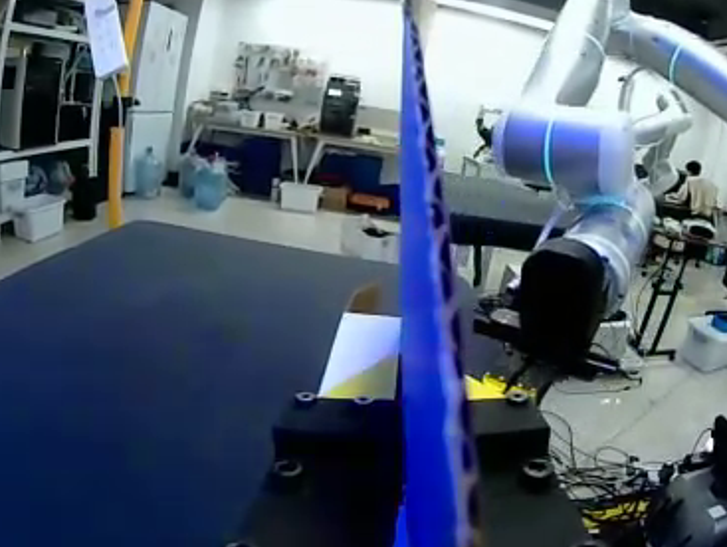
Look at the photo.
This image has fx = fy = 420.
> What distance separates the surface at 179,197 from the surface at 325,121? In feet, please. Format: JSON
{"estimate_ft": 5.8}
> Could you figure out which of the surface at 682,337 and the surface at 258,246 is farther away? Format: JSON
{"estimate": "surface at 682,337"}
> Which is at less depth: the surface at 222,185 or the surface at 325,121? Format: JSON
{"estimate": "surface at 222,185"}
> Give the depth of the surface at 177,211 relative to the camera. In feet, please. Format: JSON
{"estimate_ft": 11.5}
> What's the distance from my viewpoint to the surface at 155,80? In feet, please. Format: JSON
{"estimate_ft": 12.0}
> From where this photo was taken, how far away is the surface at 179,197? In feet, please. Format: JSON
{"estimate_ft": 13.0}
